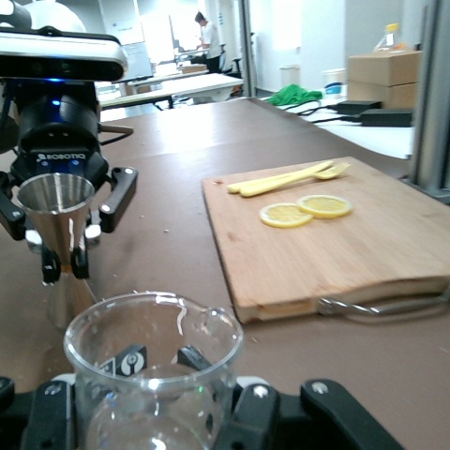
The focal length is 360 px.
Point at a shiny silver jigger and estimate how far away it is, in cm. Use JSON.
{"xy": [53, 201], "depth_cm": 25.2}
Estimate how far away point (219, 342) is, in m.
0.138
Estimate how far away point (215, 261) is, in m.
0.379
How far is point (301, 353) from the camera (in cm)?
24.9
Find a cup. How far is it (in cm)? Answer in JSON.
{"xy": [152, 355], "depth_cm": 15.4}
